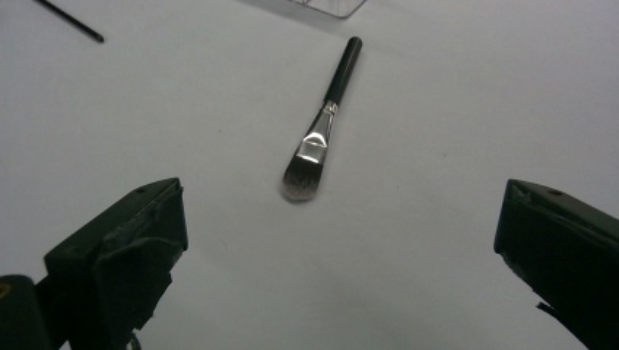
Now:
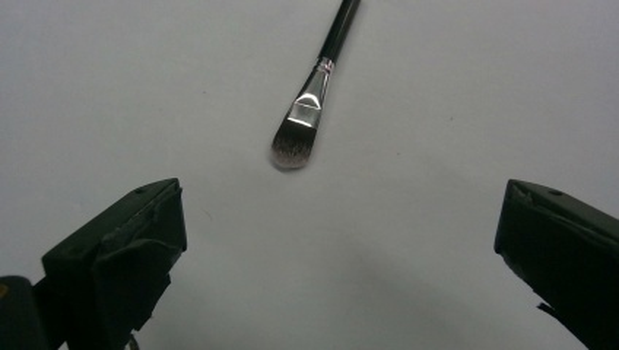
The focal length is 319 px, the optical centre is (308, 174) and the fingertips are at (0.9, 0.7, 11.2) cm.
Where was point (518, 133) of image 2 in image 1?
[507, 169]
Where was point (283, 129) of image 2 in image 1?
[293, 164]
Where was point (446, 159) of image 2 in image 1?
[441, 192]
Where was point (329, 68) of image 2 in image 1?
[333, 110]
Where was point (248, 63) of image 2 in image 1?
[260, 105]
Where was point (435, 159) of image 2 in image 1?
[432, 192]
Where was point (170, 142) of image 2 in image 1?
[189, 175]
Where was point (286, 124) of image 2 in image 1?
[296, 160]
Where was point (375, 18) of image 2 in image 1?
[374, 66]
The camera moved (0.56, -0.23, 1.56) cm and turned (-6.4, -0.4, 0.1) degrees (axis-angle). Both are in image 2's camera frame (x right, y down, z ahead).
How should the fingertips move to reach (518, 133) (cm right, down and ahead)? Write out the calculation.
Same point in image 1: (507, 169)
Lens distortion: small
Without the rotation = (507, 169) rotated by (6.4, 0.4, -0.1) degrees = (512, 133)
Shift in x = 512 − 518 = -6 px, too small to triangulate
Estimated depth ≈ 17.1 cm
Right of the camera = (x − centre x) × depth / focal length = (518 − 308) × 17.1 / 319 = 11.3 cm
Down from the camera = (y − centre y) × depth / focal length = (133 − 174) × 17.1 / 319 = -2.2 cm
Offset = (right, down, depth) − fingertips = (11.3, -2.2, 17.1) − (0.9, 0.7, 11.2) = (10.4, -2.9, 5.9) cm
Would the fingertips close on that exact spot? no
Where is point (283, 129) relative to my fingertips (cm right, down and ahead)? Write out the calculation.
Same point in image 1: (293, 164)
Lens distortion: small
Without the rotation = (293, 164) rotated by (6.4, 0.4, -0.1) degrees = (295, 128)
Shift in x = 295 − 283 = 12 px
Pixels from centre = 295 − 308 = -13 px
Depth = (focal length × move right − pixels from centre × move ahead) / shift = (319 × 0.56 − (-13) × 1.56) / 12 = (178.64 − (-20.28)) / 12 = 198.92 / 12 = 16.6 cm
Right of the camera = (x − centre x) × depth / focal length = (283 − 308) × 16.6 / 319 = -1.3 cm
Down from the camera = (y − centre y) × depth / focal length = (129 − 174) × 16.6 / 319 = -2.3 cm
Offset = (right, down, depth) − fingertips = (-1.3, -2.3, 16.6) − (0.9, 0.7, 11.2) = (-2.2, -3.0, 5.4) cm
Would the fingertips close on that exact spot? no
